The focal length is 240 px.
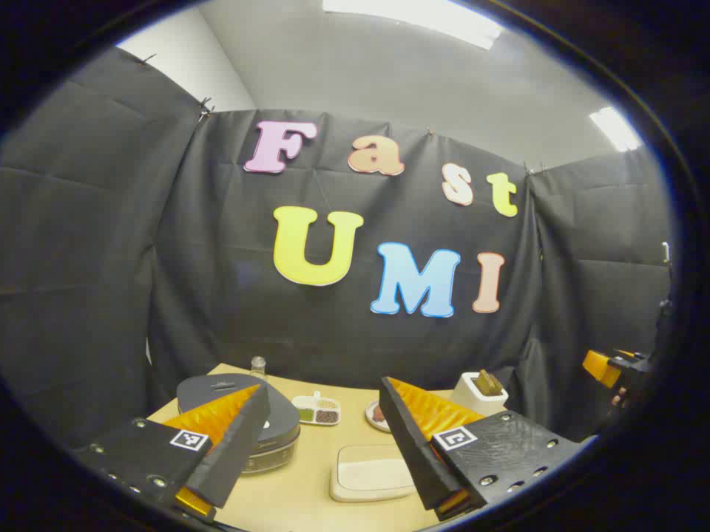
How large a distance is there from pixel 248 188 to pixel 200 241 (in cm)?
32.4

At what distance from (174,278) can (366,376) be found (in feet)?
3.138

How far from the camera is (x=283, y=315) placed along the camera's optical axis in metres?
0.866

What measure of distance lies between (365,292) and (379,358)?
1.085 feet

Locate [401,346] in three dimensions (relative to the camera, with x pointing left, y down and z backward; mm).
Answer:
(-205, 383, -940)

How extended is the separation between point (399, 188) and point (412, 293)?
51.9 centimetres

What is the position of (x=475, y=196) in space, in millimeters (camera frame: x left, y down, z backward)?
(-626, -399, -1054)

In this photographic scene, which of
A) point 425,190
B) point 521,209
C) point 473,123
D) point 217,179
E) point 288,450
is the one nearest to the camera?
point 288,450

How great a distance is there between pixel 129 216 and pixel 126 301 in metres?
0.392

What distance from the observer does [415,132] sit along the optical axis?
102.6 centimetres

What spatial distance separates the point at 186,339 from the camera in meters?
0.780

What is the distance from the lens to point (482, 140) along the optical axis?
1397mm

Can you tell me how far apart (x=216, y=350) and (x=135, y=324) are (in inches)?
15.40

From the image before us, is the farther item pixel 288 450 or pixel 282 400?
pixel 282 400

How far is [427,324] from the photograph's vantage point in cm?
96.5

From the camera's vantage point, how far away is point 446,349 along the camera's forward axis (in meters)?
0.976

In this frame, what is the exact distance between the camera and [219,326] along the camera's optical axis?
81.7cm

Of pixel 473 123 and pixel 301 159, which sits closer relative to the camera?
pixel 301 159

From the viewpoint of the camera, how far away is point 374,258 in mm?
941

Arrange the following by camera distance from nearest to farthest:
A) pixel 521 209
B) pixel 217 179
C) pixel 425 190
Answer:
1. pixel 217 179
2. pixel 425 190
3. pixel 521 209

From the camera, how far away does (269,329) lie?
0.854 m

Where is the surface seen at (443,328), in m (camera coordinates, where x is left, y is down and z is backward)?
(-0.404, 0.312, -0.977)

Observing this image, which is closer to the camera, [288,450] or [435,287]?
[288,450]
